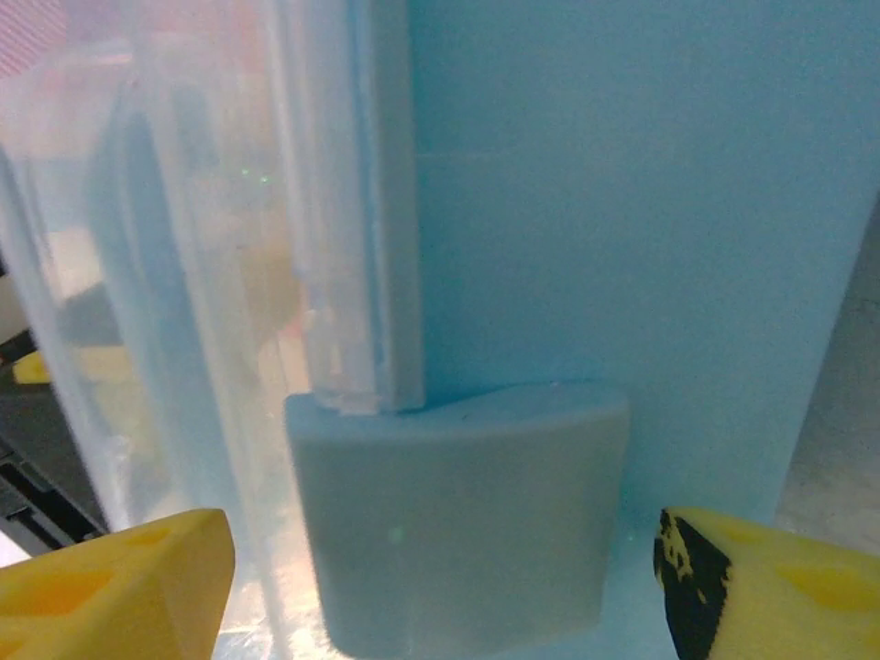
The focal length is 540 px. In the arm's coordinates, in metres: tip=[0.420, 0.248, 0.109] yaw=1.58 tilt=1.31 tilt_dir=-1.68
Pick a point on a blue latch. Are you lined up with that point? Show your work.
Blue latch: at (454, 517)
Spot straight below the gripper: (442, 535)
Offset right in the image ≈ 0.003 m
Offset up in the image ≈ 0.005 m
Image right, in the arm's axes = (cos(yaw), sin(yaw)) = (cos(1.58), sin(1.58)) = (-0.009, 1.000)
Image up, in the arm's axes = (-sin(yaw), cos(yaw)) = (-1.000, -0.009)
Move = offset right × image right + offset up × image up = 0.003 × (-0.009, 1.000) + 0.005 × (-1.000, -0.009) = (-0.005, 0.003) m
New position = tip + move = (0.420, 0.248) + (-0.005, 0.003) = (0.415, 0.251) m
Distance to move = √((-0.005)² + 0.003²) = 0.006 m
Lined up (within 0.02 m)? 0.006 < 0.02, so yes
